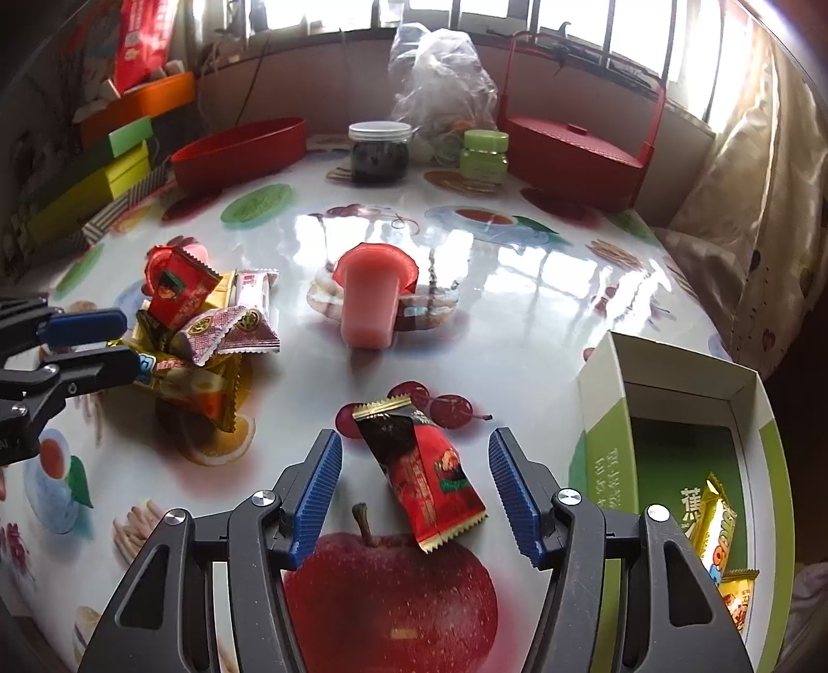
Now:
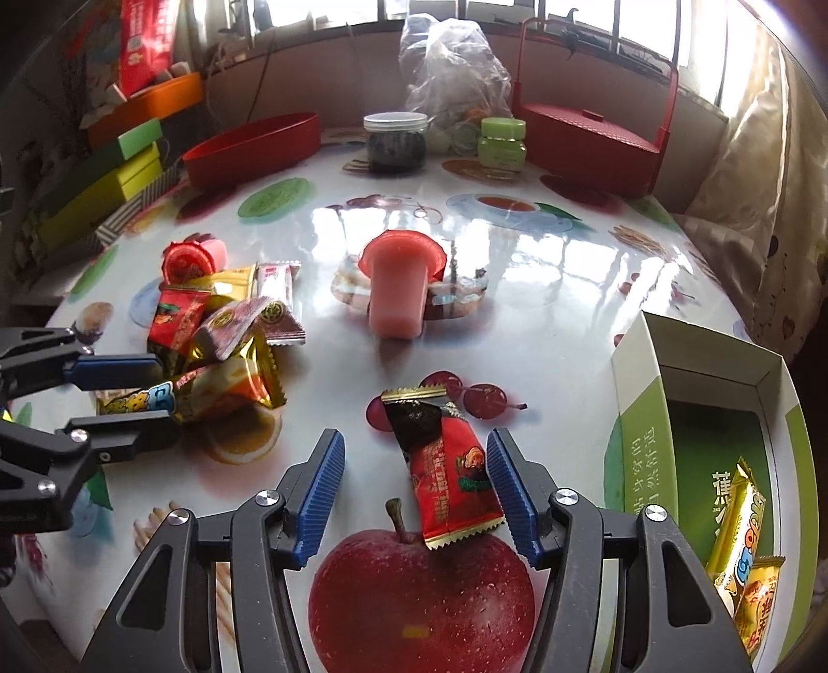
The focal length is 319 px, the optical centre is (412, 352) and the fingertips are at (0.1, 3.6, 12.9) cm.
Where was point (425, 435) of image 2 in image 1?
[399, 444]
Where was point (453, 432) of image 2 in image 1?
[426, 439]
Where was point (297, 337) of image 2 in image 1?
[272, 345]
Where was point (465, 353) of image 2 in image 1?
[433, 364]
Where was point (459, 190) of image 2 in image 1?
[439, 201]
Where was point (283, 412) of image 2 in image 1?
[257, 417]
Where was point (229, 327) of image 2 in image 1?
[206, 335]
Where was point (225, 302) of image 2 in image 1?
[204, 308]
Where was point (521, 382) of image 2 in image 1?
[488, 394]
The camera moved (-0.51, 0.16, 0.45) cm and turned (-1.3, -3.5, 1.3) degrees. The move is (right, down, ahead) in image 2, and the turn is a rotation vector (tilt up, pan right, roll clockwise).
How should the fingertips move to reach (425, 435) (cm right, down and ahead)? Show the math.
In image 1: (399, 444)
Lens distortion: small
Without the rotation = (399, 444) rotated by (1.3, 3.5, -1.3) degrees = (421, 436)
Shift in x = 421 - 425 = -4 px, too small to triangulate
Estimated depth ≈ 11.0 cm
Right of the camera = (x - centre x) · depth / focal length = (425 - 412) · 11.0 / 319 = 0.4 cm
Down from the camera = (y - centre y) · depth / focal length = (435 - 352) · 11.0 / 319 = 2.9 cm
From the fingertips = (right, down, depth) - fingertips = (0.4, 2.9, 11.0) - (0.1, 3.6, 12.9) = (0.3, -0.7, -1.9) cm
Between the fingers? maybe
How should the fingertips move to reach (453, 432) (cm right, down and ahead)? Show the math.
In image 1: (426, 439)
Lens distortion: small
Without the rotation = (426, 439) rotated by (1.3, 3.5, -1.3) degrees = (447, 431)
Shift in x = 447 - 453 = -6 px, too small to triangulate
Estimated depth ≈ 11.2 cm
Right of the camera = (x - centre x) · depth / focal length = (453 - 412) · 11.2 / 319 = 1.4 cm
Down from the camera = (y - centre y) · depth / focal length = (432 - 352) · 11.2 / 319 = 2.8 cm
From the fingertips = (right, down, depth) - fingertips = (1.4, 2.8, 11.2) - (0.1, 3.6, 12.9) = (1.3, -0.8, -1.7) cm
Between the fingers? maybe
